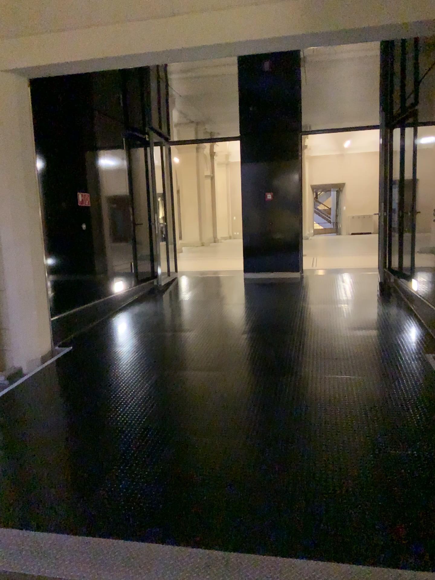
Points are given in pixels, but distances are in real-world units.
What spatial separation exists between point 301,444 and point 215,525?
0.89 m

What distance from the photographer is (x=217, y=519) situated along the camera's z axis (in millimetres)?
2344

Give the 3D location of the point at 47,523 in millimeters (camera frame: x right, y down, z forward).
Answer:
(-844, 1197, 2408)

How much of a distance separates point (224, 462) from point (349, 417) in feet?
3.21

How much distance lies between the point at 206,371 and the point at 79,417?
118 centimetres

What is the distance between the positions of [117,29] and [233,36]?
105cm

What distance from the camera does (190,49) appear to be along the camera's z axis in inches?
167

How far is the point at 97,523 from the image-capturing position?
237cm

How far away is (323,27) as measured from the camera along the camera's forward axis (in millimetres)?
3955

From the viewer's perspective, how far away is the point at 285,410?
3.47 metres

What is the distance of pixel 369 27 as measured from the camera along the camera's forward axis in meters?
3.90

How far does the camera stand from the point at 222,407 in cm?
358

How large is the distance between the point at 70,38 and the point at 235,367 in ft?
10.8

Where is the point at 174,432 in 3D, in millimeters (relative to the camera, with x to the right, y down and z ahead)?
(-281, 997, 3223)

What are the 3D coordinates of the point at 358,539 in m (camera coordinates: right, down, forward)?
(0.63, 1.15, 2.16)

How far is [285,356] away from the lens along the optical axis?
4.51 m

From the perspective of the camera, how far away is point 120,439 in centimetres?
316
